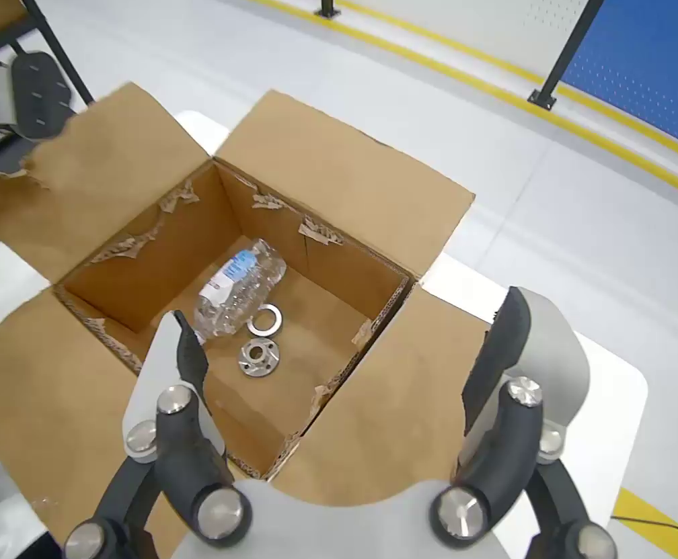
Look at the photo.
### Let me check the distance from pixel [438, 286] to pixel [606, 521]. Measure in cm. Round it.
36 cm.

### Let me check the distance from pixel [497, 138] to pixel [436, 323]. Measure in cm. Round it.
161 cm.

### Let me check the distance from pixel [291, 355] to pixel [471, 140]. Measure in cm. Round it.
151 cm.

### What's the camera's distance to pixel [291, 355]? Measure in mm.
458 mm.

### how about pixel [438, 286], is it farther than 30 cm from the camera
Yep.

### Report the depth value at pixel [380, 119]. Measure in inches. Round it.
63 in.

